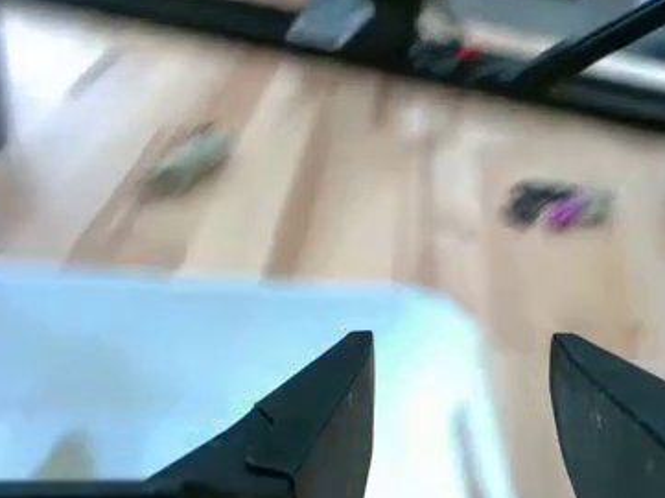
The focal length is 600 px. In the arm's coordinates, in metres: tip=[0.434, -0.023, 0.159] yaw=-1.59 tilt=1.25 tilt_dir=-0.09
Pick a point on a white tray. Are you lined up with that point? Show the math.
White tray: pixel (26, 366)
Spot straight below the gripper: below the image
Gap right in the image ≈ -0.132 m
Gap up in the image ≈ 0.073 m
Image right, in the arm's axes = (cos(yaw), sin(yaw)) = (cos(-1.59), sin(-1.59)) = (-0.019, -1.000)
Image up, in the arm's axes = (-sin(yaw), cos(yaw)) = (1.000, -0.019)
Move = gap right × image right + gap up × image up = -0.132 × (-0.019, -1.000) + 0.073 × (1.000, -0.019) = (0.076, 0.131) m
Goal = tip + move = (0.434, -0.023) + (0.076, 0.131) = (0.510, 0.108) m
Distance to move = √(0.076² + 0.131²) = 0.151 m
Lined up (within 0.02 m)? 0.151 ≥ 0.02, so no
